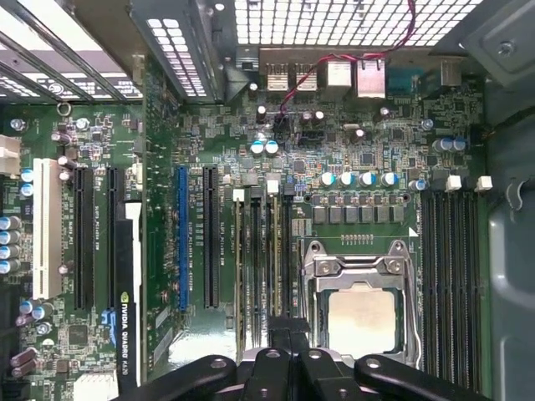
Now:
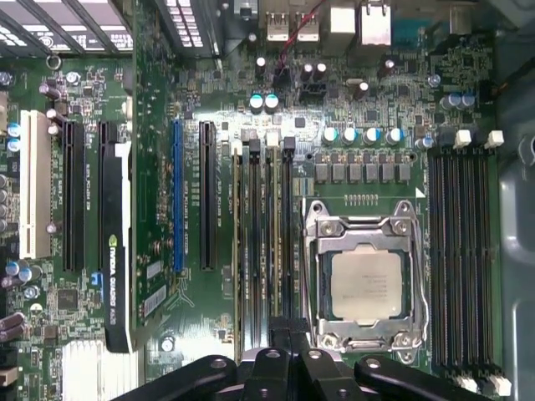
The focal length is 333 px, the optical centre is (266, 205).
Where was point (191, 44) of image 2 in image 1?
[194, 94]
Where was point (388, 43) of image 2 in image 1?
[382, 95]
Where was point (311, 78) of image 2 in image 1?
[309, 124]
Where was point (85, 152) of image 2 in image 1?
[94, 194]
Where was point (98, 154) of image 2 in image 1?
[106, 198]
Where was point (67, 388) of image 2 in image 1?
out of view
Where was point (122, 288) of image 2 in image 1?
[133, 341]
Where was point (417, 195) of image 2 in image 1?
[410, 235]
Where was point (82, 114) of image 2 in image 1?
[91, 158]
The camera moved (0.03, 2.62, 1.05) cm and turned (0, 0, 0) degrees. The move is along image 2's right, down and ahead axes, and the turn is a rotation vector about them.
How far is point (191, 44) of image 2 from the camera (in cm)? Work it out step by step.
Match in image 1: (194, 94)
Lens distortion: small
Without the rotation = (194, 94) rotated by (0, 0, 0) degrees = (194, 94)
Parallax in y = 94 - 44 = 50 px
Pixels from centre = 94 - 205 = -111 px
Depth = (focal length * move down - pixels from centre * move ahead) / parallax = (333 * 2.62 - (-111) * 1.05) / 50 = (872.46 - (-116.55)) / 50 = 989.01 / 50 = 19.8 cm
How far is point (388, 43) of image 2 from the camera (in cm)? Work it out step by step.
Match in image 1: (382, 95)
Lens distortion: small
Without the rotation = (382, 95) rotated by (0, 0, 0) degrees = (382, 95)
Parallax in y = 95 - 43 = 52 px
Pixels from centre = 95 - 205 = -110 px
Depth = (focal length * move down - pixels from centre * move ahead) / parallax = (333 * 2.62 - (-110) * 1.05) / 52 = (872.46 - (-115.5)) / 52 = 987.96 / 52 = 19.0 cm
